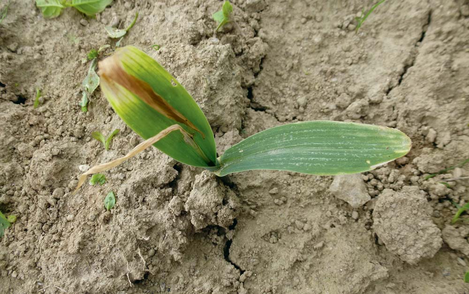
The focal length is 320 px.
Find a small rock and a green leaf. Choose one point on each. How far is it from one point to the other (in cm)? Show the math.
Small rock: at (350, 189), depth ~ 14.6 cm
Green leaf: at (316, 148), depth ~ 12.7 cm
Offset across the image ~ 2.8 cm
Depth offset = 14.6 - 12.7 = 1.9 cm
Straight-line distance = sqrt(offset across the image**2 + depth offset**2) = sqrt(2.8**2 + 1.9**2) = 3.4 cm
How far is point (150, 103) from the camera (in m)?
0.115
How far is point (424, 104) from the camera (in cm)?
14.9
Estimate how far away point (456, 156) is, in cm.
14.2
